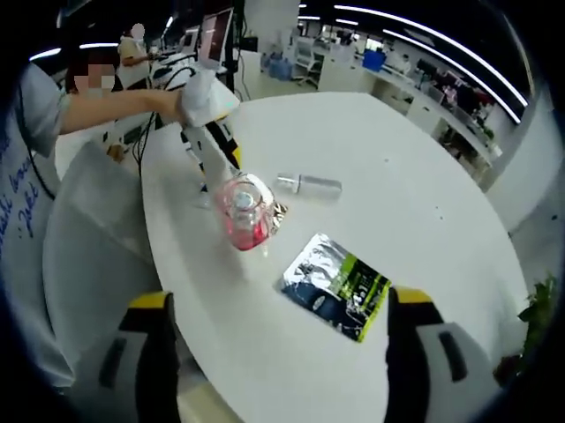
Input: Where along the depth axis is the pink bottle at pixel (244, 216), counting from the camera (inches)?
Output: Approx. 5.0 inches.
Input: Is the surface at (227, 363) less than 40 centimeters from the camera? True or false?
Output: True.
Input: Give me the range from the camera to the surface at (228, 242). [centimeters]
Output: Approx. 27.8 centimeters.
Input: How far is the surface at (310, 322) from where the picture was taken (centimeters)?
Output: Approx. 21.8 centimeters.
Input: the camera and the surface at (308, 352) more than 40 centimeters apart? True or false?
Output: False.
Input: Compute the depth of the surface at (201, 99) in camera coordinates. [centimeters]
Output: Approx. 18.7 centimeters.
